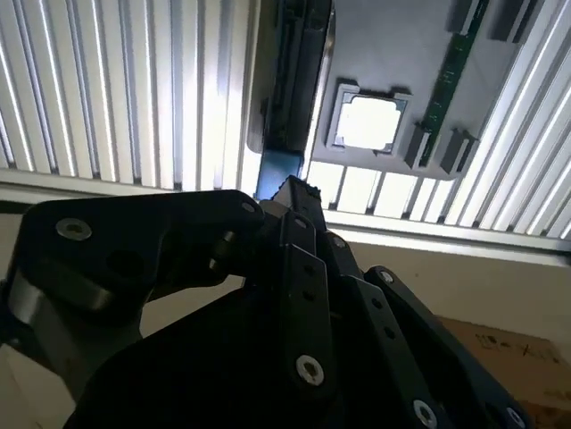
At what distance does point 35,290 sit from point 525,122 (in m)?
0.378

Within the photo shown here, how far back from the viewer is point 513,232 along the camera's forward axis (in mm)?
383

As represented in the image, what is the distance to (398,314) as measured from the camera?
0.345ft

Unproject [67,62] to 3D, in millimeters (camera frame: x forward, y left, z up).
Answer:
(297, 184, 128)

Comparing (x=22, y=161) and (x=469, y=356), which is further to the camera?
(x=22, y=161)

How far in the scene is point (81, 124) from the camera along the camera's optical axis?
32.6 cm

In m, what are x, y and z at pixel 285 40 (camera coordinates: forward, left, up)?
(0.149, -0.001, 0.073)

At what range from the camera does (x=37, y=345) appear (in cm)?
7.2

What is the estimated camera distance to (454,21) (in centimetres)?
26.7

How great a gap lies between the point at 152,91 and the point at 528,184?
14.64 inches

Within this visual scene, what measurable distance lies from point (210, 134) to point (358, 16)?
16.0cm

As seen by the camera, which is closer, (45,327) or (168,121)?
(45,327)

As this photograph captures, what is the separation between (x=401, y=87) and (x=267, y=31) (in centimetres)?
11.8

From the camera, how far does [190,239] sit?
3.79 inches

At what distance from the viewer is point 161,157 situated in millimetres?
344

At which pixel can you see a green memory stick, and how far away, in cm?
(451, 72), 28.2 cm

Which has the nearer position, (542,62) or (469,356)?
(469,356)

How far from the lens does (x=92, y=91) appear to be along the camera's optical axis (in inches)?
12.21
